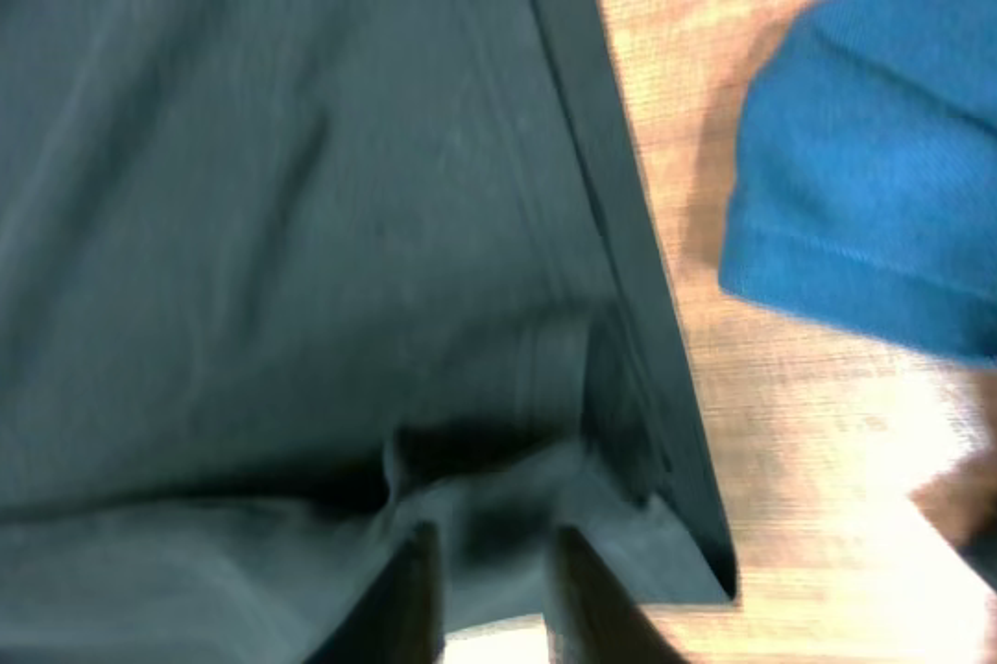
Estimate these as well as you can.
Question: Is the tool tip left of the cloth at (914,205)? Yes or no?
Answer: Yes

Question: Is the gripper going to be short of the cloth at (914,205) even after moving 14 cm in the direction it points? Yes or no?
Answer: No

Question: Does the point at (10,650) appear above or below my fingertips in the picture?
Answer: Below

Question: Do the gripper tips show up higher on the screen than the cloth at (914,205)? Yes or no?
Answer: No

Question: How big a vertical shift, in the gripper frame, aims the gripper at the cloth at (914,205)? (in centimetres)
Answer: 3.9 cm up

